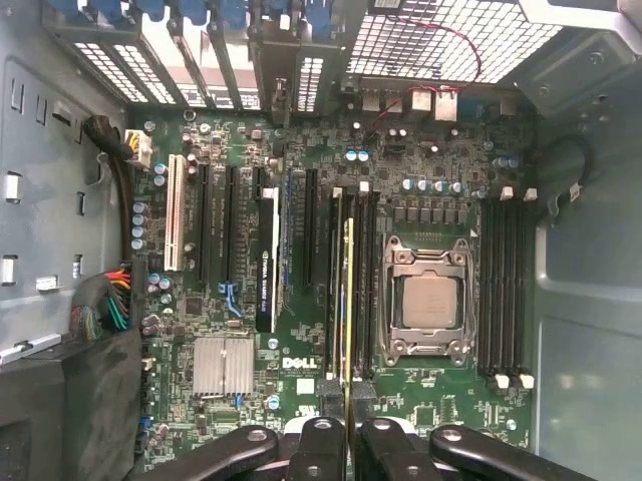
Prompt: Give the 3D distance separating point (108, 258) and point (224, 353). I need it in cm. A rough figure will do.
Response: 11 cm

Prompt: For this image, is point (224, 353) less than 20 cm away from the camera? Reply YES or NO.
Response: NO

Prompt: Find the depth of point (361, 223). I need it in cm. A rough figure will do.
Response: 31 cm

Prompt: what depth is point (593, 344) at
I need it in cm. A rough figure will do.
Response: 26 cm

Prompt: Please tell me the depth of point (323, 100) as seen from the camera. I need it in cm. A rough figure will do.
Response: 28 cm

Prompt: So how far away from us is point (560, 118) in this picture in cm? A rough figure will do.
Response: 28 cm

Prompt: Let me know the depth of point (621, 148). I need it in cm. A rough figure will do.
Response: 25 cm

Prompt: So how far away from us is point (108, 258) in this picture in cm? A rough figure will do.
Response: 28 cm

